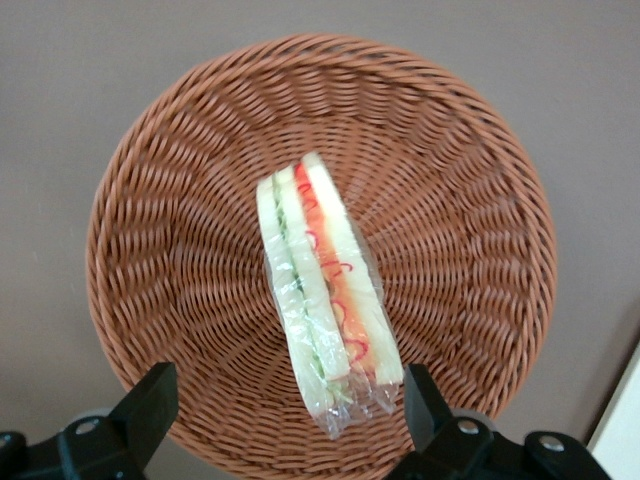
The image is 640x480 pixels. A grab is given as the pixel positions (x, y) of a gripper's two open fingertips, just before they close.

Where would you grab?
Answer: [[258, 333], [413, 285]]

